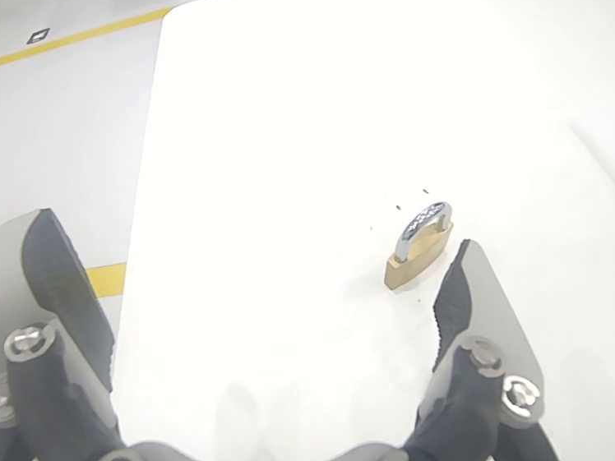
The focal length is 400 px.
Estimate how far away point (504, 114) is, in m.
0.292
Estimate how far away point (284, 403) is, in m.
0.223
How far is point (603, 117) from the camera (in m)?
0.272
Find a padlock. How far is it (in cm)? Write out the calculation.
Location: (420, 249)
Endpoints: (388, 287), (450, 204)
Apparent span = √((450 − 388)² + (287 − 204)²) = 104 px
True span ≈ 5.9 cm
Distance from the camera = focal length × true span ÷ apparent span = 400 × 5.9 ÷ 104 = 22.7 cm
